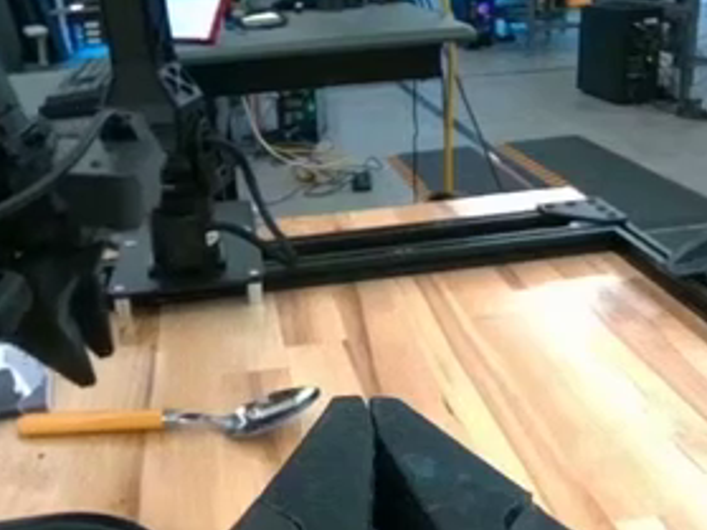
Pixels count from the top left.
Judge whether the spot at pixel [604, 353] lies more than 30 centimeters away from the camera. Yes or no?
Yes.
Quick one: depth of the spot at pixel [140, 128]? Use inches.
Around 17.1 inches.
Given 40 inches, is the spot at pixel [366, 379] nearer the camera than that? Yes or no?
Yes.
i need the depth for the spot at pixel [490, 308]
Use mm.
Around 628 millimeters.
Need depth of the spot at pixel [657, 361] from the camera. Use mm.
Around 543 millimeters.
